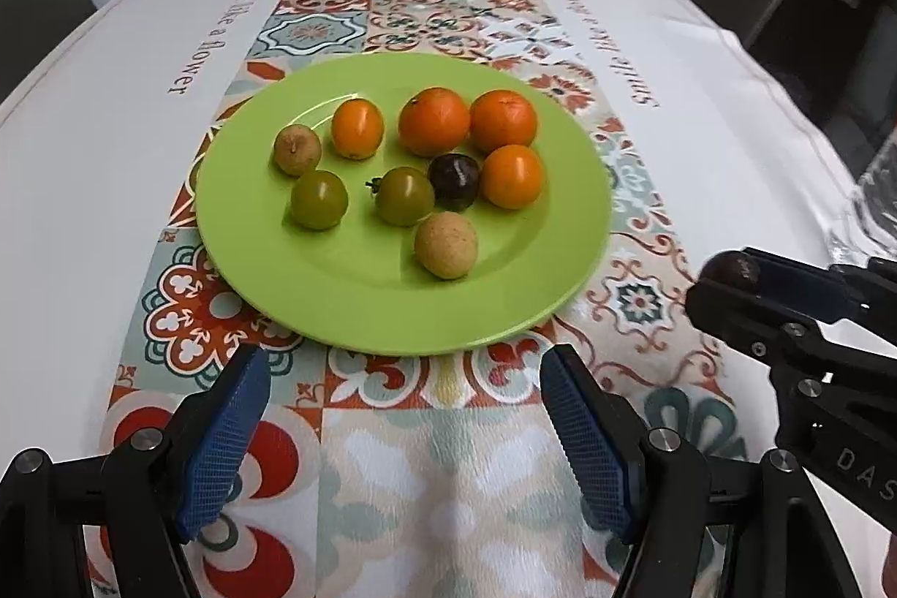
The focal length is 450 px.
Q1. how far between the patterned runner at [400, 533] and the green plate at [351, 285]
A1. 10.3 cm

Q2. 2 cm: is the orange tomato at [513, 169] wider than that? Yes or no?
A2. yes

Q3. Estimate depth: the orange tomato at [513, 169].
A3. 21.1 cm

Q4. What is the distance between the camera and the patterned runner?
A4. 13.5 cm

